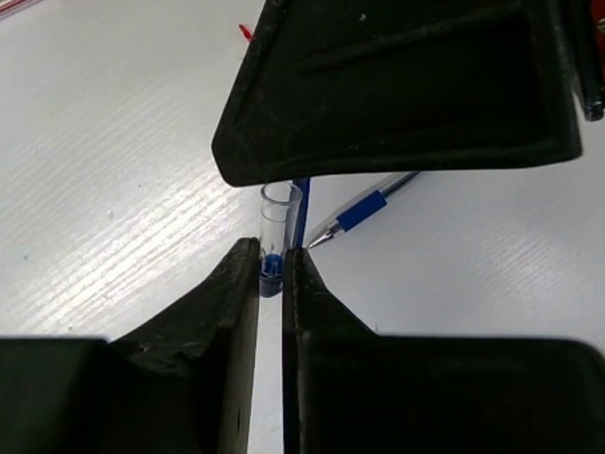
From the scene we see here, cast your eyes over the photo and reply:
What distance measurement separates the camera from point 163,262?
0.997 feet

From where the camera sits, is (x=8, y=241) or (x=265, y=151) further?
(x=8, y=241)

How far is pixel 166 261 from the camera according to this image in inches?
11.96

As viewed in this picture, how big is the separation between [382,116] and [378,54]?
0.039 ft

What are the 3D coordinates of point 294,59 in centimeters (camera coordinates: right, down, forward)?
(-0.2, -3.4, 10.5)

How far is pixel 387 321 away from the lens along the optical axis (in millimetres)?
314

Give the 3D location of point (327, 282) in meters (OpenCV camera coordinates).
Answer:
(0.015, 0.032, 0.310)

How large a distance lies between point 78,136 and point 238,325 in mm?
246

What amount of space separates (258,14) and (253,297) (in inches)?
8.79

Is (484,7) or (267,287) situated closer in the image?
(484,7)

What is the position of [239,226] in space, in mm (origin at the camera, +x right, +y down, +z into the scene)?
(-36, -1, 304)

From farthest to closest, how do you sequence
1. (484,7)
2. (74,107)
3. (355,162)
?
(74,107) > (355,162) > (484,7)

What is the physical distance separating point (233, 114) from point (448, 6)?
0.052m

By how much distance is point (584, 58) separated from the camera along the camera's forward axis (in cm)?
8.2

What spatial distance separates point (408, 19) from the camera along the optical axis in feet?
0.299

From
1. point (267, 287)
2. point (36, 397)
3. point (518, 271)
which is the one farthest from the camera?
point (518, 271)

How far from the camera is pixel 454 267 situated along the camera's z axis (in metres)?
0.312

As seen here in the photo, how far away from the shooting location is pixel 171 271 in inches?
12.00

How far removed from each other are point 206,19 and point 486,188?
0.189 metres

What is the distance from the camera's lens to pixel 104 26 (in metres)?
0.287

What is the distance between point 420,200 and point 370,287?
0.191 ft

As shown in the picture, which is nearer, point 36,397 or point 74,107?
point 36,397

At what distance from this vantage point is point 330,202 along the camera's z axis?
11.98 inches
